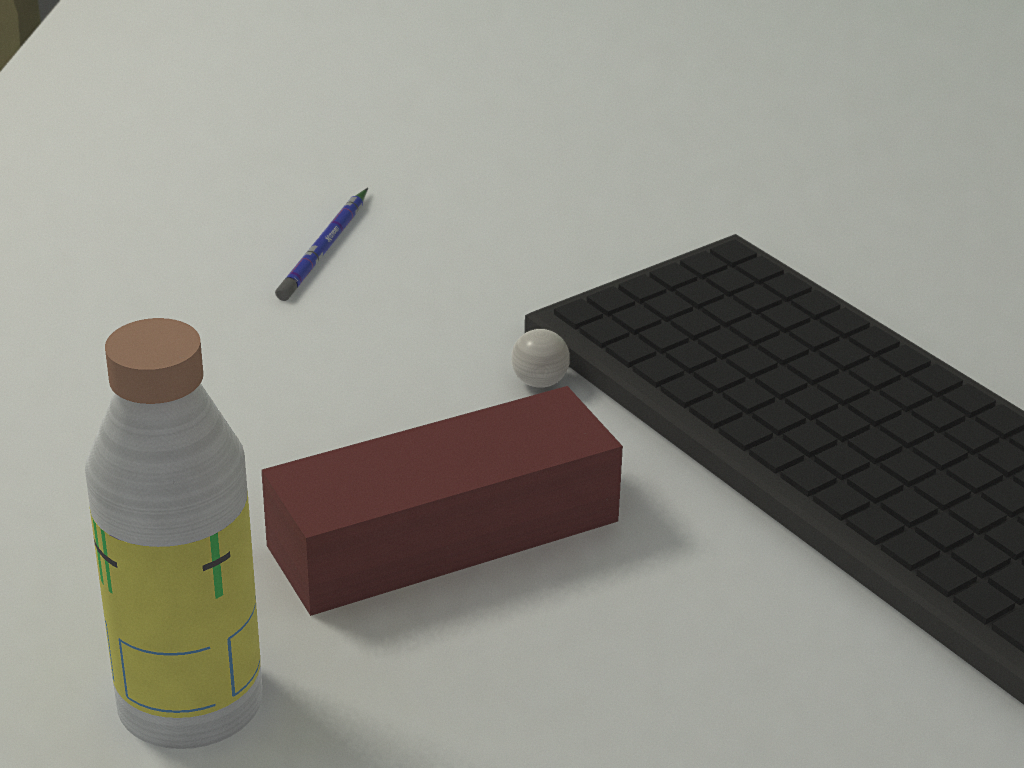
What's the z-distance of the surface at 473,461 from the camera?
A) 0.764m
B) 1.583m
C) 3.279m
-> A
Now find how far the surface at 232,407 is from the surface at 140,430.
A) 0.237m
B) 0.107m
C) 0.159m
-> A
is the pen @ 320,247 behind the block @ 440,498 depth-wise
A) Yes
B) No
-> A
What depth would a depth sensor at the camera report for the ball @ 540,358?
A) 0.857m
B) 4.098m
C) 1.874m
D) 8.963m
-> A
Tell me if the bottle @ 173,544 is farther away than the surface at 560,339.
A) No
B) Yes
-> A
what's the real distance the block @ 440,498 to the bottle @ 173,544
A) 0.033m
B) 0.067m
C) 0.138m
D) 0.281m
-> C
How distant is the pen @ 320,247 from the ball @ 540,358?
A) 0.242m
B) 0.104m
C) 0.369m
D) 0.158m
-> D
depth of the surface at 140,430
A) 1.822m
B) 1.064m
C) 0.621m
-> C
